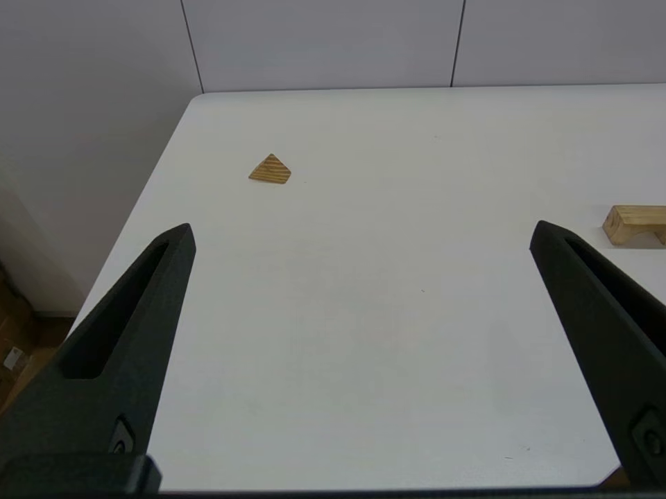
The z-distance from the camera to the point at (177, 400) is 34.3 cm.
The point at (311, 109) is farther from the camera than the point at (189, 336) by 29.1 cm.
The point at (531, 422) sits 32.2 cm from the camera.
